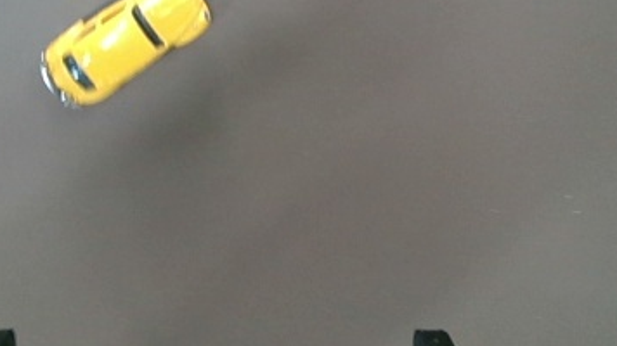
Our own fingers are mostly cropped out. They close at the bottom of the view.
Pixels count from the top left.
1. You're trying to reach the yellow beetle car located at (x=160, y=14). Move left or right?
left
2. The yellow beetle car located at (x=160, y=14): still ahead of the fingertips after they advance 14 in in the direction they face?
no
